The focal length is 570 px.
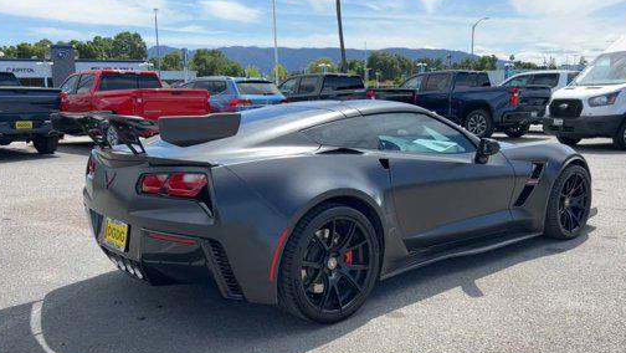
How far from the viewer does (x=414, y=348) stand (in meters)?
3.05

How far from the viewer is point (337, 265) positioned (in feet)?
11.3

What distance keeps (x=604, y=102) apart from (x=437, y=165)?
940cm

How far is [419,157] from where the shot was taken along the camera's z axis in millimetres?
4012

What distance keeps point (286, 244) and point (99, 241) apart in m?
1.33

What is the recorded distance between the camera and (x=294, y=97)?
51.1ft

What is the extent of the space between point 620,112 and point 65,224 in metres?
10.8

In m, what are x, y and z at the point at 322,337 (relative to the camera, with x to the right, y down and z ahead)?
(0.05, 0.92, 3.24)

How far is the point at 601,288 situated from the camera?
3.86m

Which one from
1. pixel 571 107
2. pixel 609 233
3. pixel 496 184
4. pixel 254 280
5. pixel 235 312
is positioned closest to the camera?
pixel 254 280

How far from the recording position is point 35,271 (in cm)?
453

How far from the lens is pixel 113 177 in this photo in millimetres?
3467

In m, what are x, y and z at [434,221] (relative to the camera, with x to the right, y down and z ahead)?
(0.86, 0.32, 4.02)

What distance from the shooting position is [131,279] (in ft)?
14.1

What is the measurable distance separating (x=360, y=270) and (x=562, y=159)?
2.45 meters

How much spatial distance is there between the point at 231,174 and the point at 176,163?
310 mm

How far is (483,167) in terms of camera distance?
4.40 metres

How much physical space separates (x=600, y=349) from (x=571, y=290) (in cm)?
92

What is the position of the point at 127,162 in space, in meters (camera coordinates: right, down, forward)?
(-1.09, -0.08, 3.40)

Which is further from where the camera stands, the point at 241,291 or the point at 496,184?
the point at 496,184

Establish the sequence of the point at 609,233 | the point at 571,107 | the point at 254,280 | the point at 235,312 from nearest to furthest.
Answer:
the point at 254,280 → the point at 235,312 → the point at 609,233 → the point at 571,107

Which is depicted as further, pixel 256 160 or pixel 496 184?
pixel 496 184

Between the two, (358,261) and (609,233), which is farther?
(609,233)
